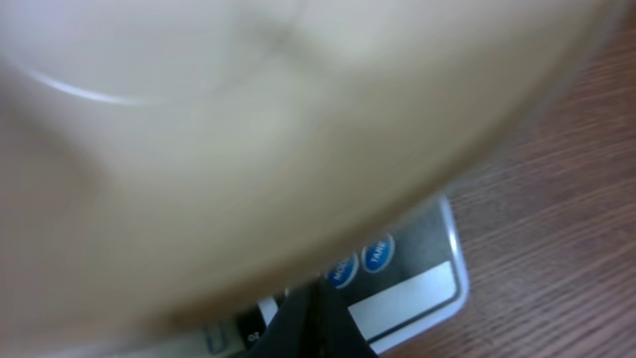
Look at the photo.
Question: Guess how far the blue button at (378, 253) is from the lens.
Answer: Around 0.115 metres.

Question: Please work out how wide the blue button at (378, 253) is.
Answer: 0.013 metres, roughly.

